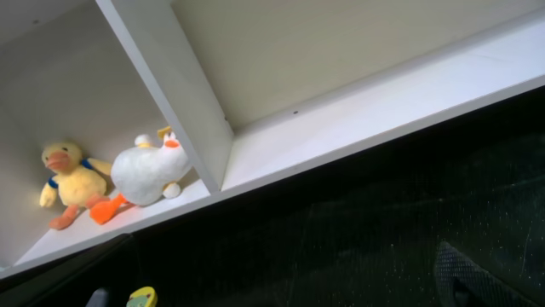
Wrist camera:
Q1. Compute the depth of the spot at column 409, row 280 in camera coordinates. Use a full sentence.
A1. The spot at column 409, row 280 sits 245 mm from the camera.

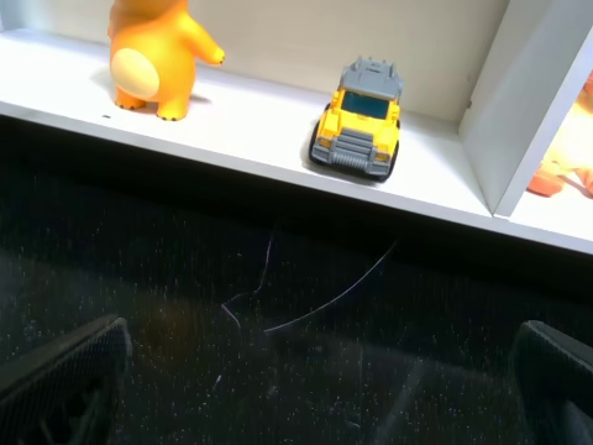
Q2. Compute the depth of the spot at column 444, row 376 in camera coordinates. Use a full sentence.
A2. The spot at column 444, row 376 sits 282 mm from the camera.

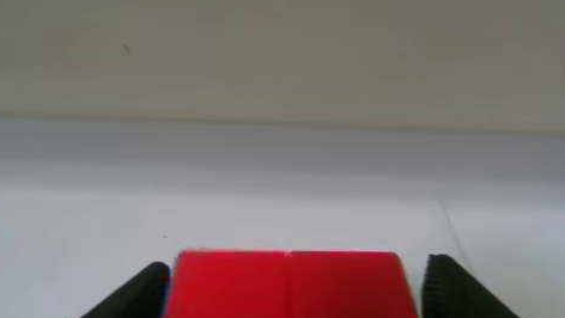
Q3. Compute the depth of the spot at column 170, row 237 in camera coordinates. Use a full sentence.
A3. The spot at column 170, row 237 sits 168 mm from the camera.

